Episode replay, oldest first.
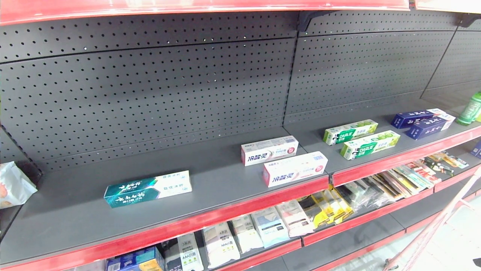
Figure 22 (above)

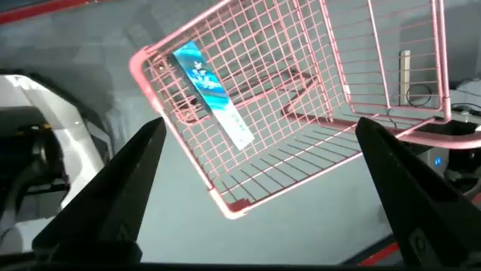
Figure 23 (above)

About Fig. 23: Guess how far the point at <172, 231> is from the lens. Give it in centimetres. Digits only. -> 128
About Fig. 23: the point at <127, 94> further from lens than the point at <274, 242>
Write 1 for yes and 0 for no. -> 0
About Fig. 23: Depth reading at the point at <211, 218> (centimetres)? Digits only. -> 132
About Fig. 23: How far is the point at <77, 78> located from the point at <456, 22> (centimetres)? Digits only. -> 194
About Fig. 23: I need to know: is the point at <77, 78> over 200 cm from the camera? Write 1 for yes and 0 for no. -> 0
